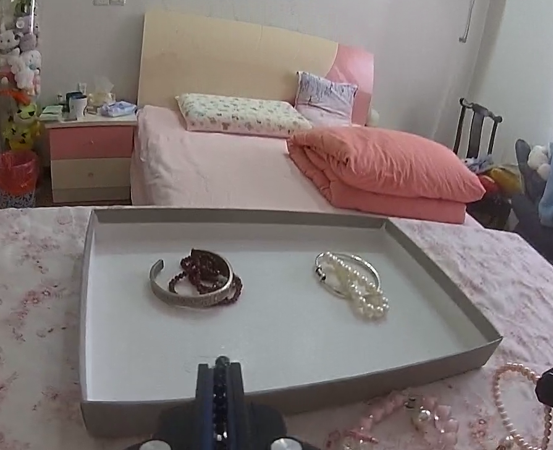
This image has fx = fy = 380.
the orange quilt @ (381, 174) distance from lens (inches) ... 50
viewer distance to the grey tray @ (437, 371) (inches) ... 10
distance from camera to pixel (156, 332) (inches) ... 10
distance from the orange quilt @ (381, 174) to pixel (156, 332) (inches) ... 45
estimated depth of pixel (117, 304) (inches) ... 10
